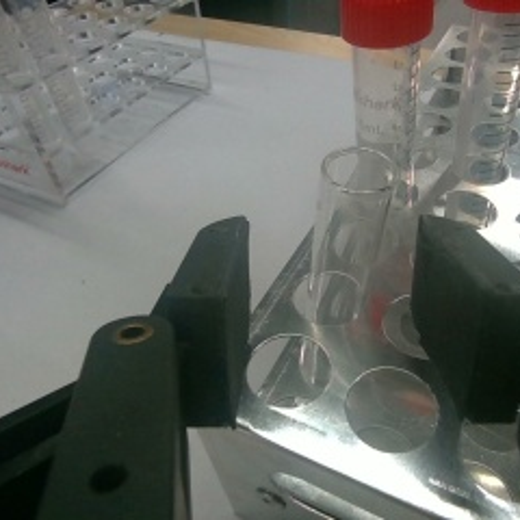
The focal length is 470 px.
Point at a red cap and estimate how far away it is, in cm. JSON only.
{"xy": [384, 24], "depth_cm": 10.1}
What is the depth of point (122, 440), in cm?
5.2
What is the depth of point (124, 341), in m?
0.070
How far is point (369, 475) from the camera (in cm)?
9.0
